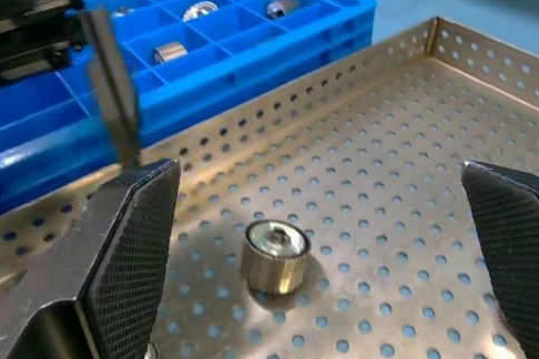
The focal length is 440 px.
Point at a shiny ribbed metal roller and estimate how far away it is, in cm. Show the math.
Location: (274, 252)
Endpoints: (269, 293), (280, 221)
Size in pixels = sqrt((280 - 269)**2 + (293 - 221)**2) = 73 px
Actual size ~ 3.6 cm
Depth = focal length * actual size / size in pixels = 440 * 3.6 / 73 = 21.7 cm
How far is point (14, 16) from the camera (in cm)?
15.9
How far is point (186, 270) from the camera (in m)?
0.239
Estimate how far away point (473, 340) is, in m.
0.204
